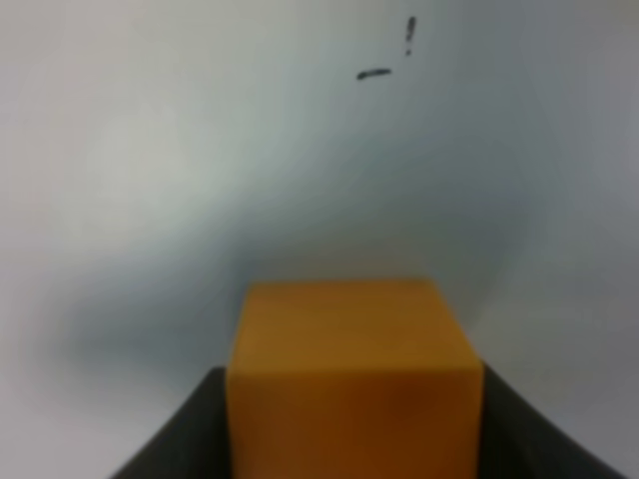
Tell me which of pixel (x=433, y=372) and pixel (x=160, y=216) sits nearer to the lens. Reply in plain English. That's pixel (x=433, y=372).
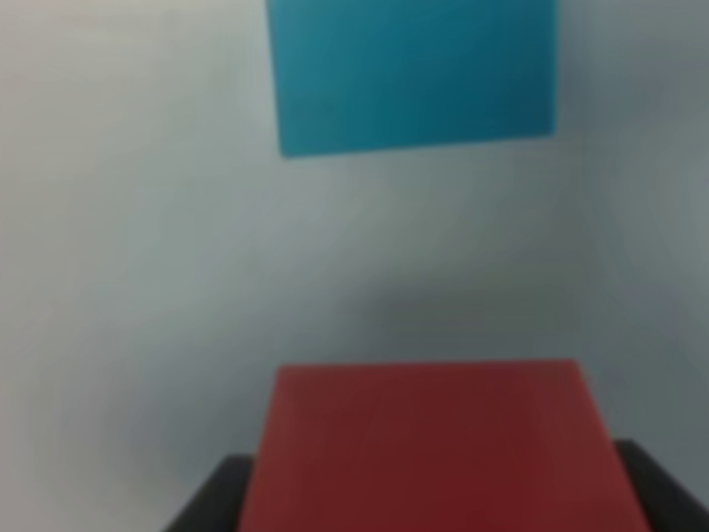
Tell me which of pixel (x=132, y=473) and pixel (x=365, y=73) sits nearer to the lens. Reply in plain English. That's pixel (x=365, y=73).
